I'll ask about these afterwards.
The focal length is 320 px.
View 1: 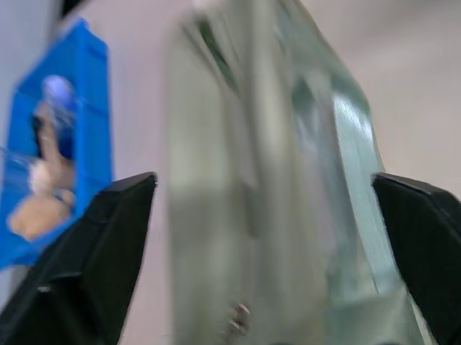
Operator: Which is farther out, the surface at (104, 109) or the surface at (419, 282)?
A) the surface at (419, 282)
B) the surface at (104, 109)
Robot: B)
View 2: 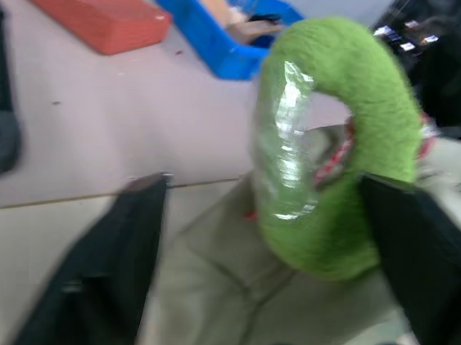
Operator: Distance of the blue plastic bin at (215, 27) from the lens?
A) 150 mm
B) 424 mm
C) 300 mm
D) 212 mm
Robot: B)
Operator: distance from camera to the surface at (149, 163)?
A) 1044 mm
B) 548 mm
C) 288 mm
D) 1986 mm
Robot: C)
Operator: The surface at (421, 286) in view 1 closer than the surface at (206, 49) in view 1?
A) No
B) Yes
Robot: B)
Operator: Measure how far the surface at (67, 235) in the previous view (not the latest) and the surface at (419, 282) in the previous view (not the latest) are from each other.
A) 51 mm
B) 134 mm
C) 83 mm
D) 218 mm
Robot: C)
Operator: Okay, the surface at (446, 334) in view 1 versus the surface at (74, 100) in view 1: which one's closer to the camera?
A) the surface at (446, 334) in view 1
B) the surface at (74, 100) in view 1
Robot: A)
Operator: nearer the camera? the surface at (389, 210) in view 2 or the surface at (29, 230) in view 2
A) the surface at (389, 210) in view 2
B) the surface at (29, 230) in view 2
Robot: A)
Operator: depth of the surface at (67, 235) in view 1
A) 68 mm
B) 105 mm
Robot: A)
